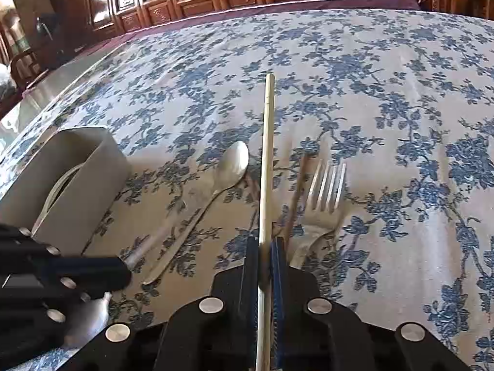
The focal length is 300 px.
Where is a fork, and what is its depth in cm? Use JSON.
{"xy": [321, 217], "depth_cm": 21.0}
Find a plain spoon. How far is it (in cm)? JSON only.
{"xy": [229, 171], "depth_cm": 26.4}
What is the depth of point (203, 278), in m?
0.20
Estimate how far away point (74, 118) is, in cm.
45.7
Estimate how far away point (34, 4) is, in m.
1.32
